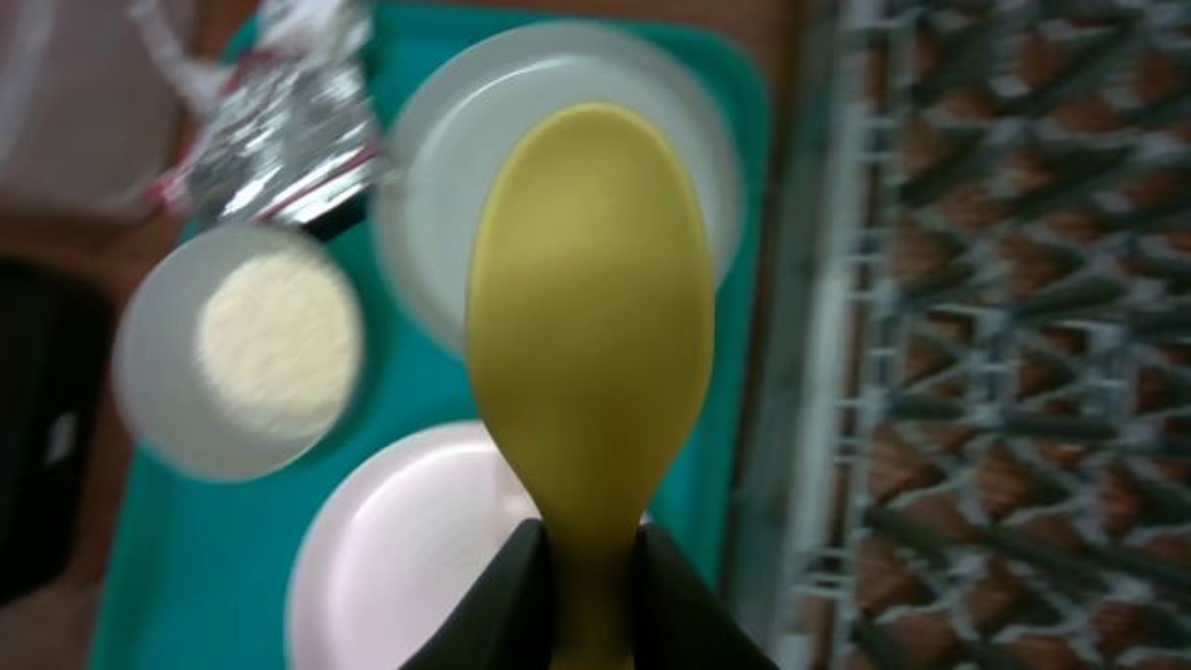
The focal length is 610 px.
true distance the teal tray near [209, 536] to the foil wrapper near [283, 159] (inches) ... 8.0
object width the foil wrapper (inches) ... 3.3
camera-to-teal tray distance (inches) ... 12.7
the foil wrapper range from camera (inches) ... 11.5
